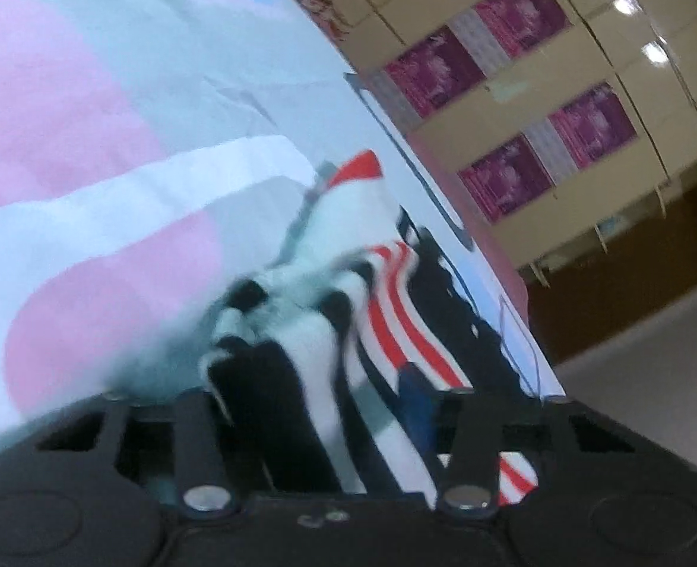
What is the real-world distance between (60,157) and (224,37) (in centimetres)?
17.7

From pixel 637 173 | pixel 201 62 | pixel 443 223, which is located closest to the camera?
pixel 201 62

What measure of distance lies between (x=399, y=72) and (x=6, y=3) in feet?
8.204

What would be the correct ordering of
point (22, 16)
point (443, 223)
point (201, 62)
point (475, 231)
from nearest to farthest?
point (22, 16) < point (201, 62) < point (443, 223) < point (475, 231)

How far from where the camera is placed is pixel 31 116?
0.105 meters

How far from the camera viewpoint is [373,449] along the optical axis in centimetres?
14.4

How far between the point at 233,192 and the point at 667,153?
2.859 m

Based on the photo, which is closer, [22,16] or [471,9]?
[22,16]

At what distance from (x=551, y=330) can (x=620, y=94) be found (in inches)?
75.68

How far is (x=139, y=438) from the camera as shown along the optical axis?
0.283ft

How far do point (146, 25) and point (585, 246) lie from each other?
327.3cm

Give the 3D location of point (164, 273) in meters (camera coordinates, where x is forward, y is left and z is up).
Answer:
(0.129, 0.057, 0.003)

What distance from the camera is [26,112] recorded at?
104 mm

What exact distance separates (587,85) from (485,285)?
7.517 ft

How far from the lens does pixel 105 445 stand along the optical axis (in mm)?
70

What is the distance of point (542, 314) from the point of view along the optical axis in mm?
3238

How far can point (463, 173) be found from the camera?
250.3 centimetres

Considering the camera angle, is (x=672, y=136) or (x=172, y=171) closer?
(x=172, y=171)

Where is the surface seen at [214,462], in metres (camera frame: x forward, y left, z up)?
(0.070, 0.023, -0.031)

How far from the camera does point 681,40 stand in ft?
5.709

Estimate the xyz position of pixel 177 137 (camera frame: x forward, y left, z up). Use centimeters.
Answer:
(16.3, 6.9, 5.8)

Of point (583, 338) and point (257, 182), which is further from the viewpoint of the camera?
point (583, 338)

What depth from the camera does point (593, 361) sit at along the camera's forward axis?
324.7 centimetres
